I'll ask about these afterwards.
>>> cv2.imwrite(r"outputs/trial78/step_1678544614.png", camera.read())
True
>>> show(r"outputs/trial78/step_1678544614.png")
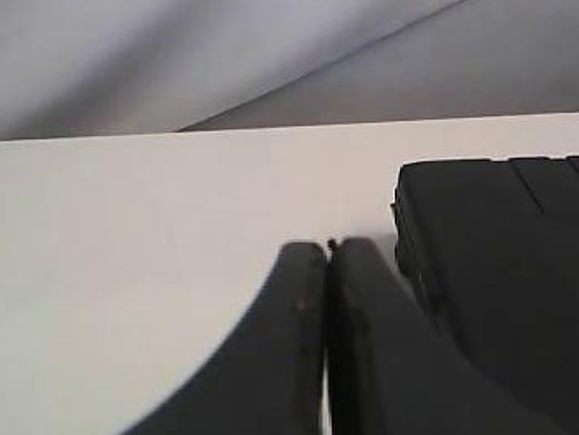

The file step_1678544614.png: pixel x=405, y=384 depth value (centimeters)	8.0
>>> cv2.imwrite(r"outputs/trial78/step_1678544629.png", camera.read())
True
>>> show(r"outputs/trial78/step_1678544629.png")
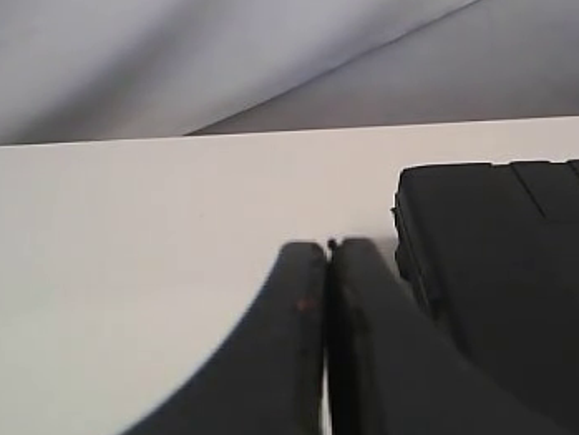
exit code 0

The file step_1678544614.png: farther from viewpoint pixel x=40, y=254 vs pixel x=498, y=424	pixel x=40, y=254
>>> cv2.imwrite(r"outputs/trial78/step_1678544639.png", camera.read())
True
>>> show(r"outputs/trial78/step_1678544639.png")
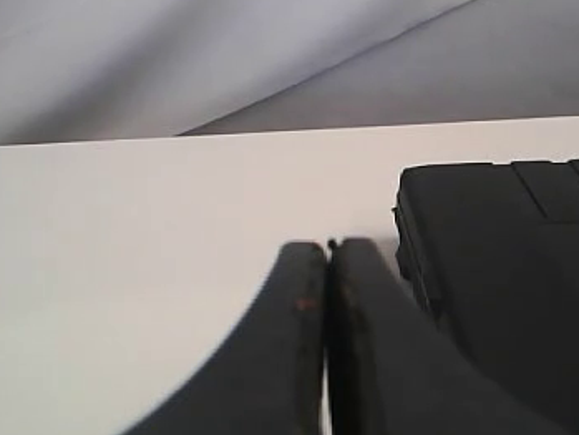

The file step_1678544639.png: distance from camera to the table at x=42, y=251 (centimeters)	56.2
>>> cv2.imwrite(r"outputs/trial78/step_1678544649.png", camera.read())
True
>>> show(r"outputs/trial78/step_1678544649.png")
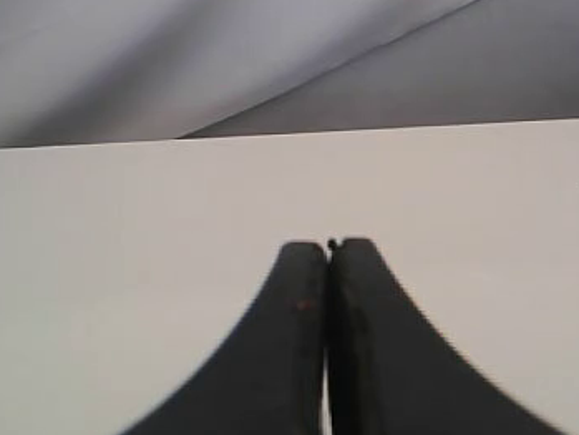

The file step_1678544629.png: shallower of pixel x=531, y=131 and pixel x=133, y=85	pixel x=531, y=131
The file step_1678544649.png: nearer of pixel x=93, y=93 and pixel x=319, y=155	pixel x=319, y=155
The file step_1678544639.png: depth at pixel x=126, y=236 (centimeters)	57.5
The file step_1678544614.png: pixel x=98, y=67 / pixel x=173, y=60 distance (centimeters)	8.6
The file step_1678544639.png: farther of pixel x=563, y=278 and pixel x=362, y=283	pixel x=563, y=278
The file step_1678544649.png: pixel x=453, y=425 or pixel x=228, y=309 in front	pixel x=453, y=425
